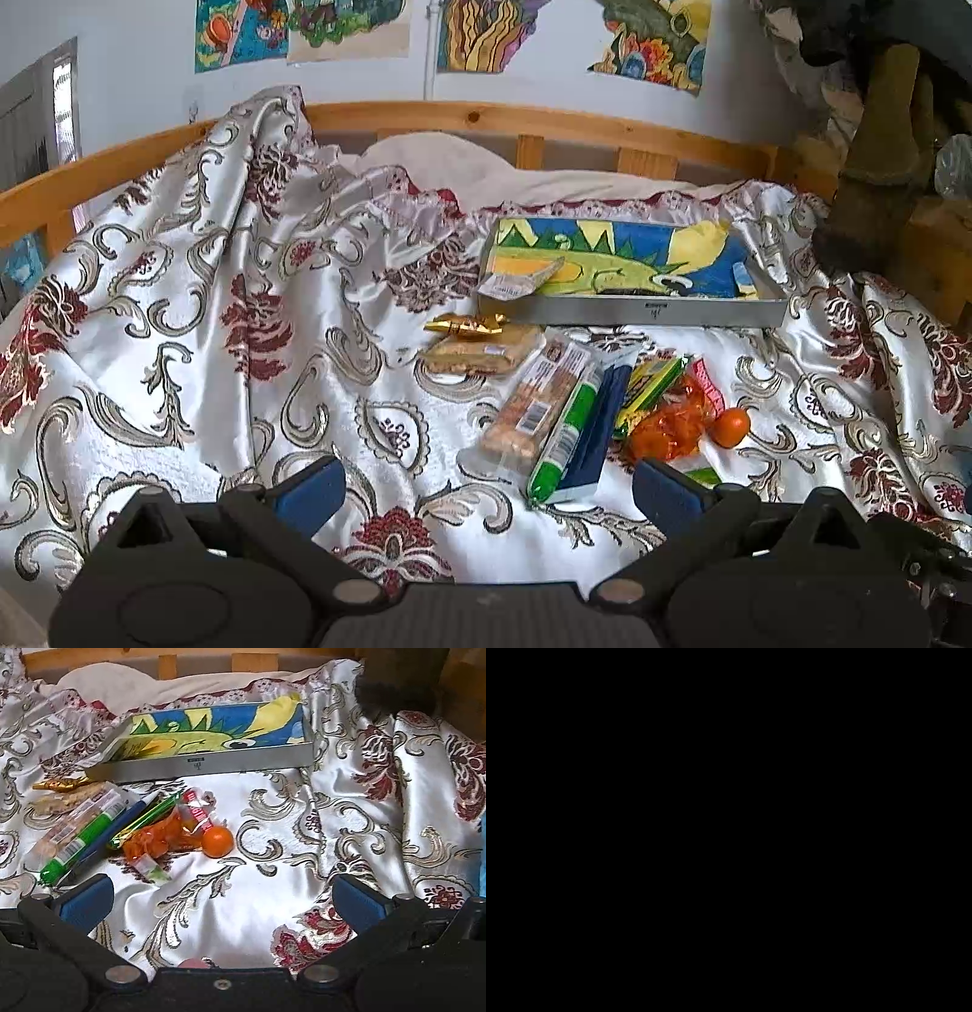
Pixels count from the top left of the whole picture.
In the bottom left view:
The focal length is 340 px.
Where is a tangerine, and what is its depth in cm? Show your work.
Pixel: (218, 842)
Opposite edges: (201, 841), (234, 841)
Apparent span = 234 − 201 = 33 px
Actual span ≈ 3.3 cm
Depth = focal length × actual span ÷ apparent span = 340 × 3.3 ÷ 33 = 34.0 cm
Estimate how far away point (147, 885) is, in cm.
29.9
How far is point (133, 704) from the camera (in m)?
0.76
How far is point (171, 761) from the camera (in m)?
0.47
